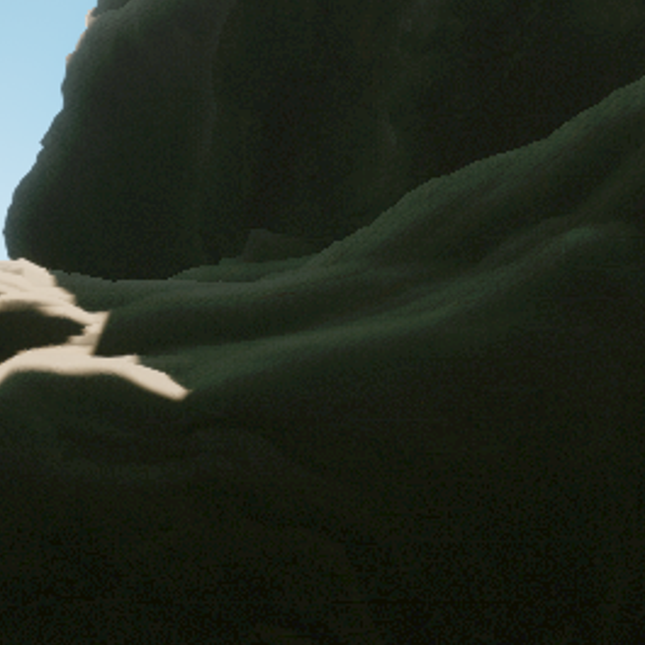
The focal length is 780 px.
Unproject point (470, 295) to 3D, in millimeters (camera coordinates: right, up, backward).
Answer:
(1952, 315, -9975)

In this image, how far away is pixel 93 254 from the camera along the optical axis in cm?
3083

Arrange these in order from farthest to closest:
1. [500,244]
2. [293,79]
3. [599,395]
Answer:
[293,79]
[500,244]
[599,395]

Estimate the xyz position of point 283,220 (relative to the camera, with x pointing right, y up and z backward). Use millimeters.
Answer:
(-1169, 3445, -28685)

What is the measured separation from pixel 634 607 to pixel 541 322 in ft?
11.6

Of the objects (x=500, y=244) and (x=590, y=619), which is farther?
(x=500, y=244)

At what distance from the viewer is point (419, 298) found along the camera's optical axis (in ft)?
37.3

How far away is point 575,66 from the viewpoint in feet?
71.9

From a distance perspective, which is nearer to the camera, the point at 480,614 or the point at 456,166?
the point at 480,614

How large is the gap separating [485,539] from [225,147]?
21.9m

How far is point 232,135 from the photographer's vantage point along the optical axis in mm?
28309

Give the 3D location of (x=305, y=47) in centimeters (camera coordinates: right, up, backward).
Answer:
(-33, 899, -2783)

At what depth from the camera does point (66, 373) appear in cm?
878

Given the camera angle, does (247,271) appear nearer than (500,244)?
No

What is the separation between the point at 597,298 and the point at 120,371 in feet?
18.3

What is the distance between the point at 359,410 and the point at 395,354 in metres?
0.87

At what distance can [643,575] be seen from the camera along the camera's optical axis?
27.7ft

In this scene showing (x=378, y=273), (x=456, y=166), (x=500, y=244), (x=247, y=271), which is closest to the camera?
(x=500, y=244)

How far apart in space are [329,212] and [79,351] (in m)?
15.4

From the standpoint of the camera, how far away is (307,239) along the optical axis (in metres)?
26.0

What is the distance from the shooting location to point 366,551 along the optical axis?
9.83 m

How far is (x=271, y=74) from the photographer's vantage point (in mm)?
27584

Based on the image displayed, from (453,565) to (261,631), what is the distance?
357 cm
